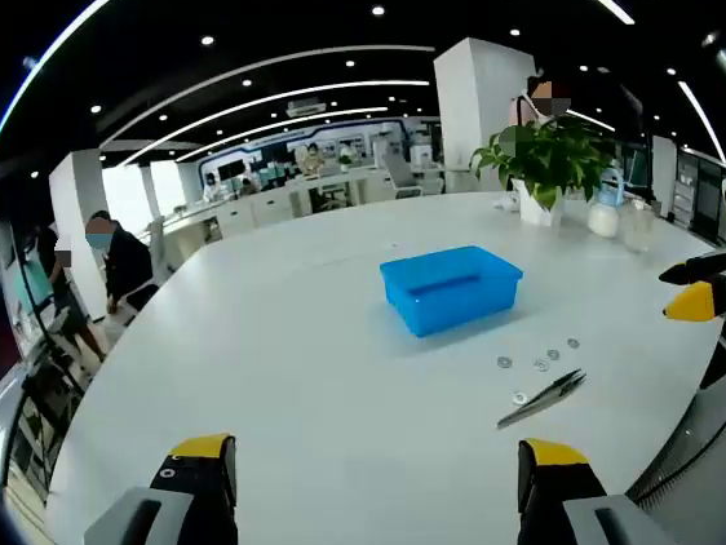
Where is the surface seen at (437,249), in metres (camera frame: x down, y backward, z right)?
(-0.050, -0.562, 0.156)

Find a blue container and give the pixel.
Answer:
[451,287]

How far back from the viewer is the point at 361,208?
1038mm

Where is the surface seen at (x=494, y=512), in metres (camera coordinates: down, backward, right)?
(0.166, -0.119, 0.092)

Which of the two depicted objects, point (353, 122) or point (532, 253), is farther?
point (353, 122)

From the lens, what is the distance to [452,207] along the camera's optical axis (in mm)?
900

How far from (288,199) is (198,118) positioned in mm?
2830

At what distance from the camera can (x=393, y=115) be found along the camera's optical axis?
453.3 cm

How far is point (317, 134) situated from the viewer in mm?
4521

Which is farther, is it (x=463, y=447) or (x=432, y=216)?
(x=432, y=216)

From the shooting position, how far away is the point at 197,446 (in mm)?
74

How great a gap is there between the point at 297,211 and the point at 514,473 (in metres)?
2.77

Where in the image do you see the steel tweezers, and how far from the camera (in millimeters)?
(544, 397), 200 millimeters

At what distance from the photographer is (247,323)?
402mm

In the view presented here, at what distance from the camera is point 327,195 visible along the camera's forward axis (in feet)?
13.73

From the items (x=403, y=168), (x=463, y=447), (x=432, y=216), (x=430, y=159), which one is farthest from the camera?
(x=430, y=159)

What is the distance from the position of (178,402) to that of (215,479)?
28.8 cm

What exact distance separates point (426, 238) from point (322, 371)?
441 millimetres

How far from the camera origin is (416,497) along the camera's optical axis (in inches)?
5.73
